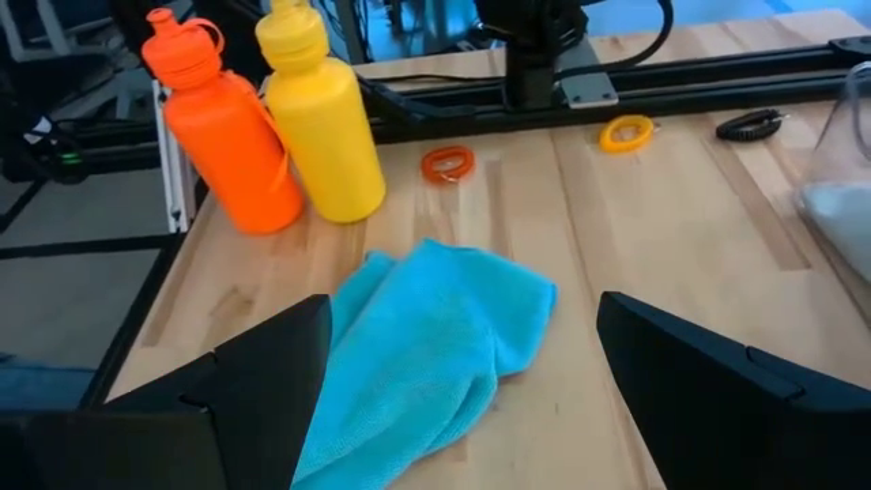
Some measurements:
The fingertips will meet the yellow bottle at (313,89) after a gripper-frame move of 99 mm left, 47 mm up and 248 mm forward.
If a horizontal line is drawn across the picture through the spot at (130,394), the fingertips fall above it.
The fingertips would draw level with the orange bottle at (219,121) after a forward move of 249 mm.
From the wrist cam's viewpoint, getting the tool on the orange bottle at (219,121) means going up.
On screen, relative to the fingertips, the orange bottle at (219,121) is higher.
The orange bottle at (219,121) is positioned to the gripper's left.
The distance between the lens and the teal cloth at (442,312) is 300 mm.
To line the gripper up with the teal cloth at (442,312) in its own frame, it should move 5 mm left and 94 mm down.
